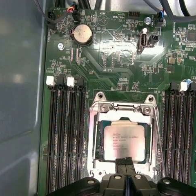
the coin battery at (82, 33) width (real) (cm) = 2.2
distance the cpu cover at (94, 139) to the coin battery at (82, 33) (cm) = 11.4
